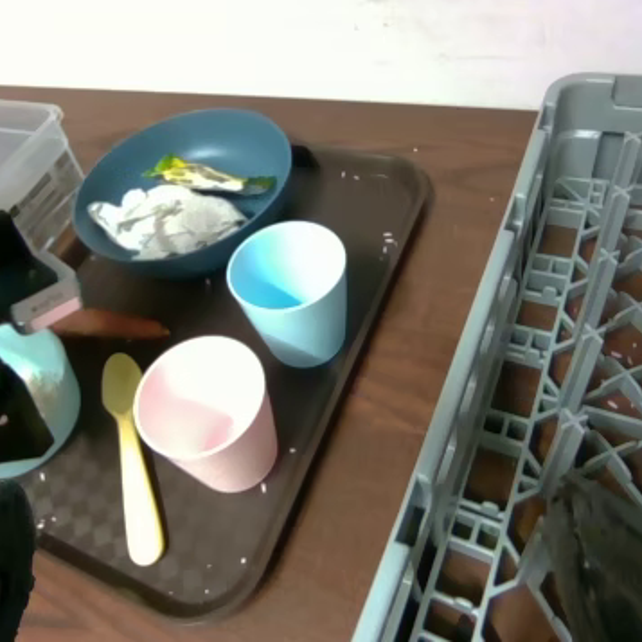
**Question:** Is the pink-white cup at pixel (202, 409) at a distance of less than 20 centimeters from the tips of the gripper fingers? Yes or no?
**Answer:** No

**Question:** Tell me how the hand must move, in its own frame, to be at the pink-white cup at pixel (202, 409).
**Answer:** 5.0 centimeters left, 13.6 centimeters down, 23.9 centimeters forward

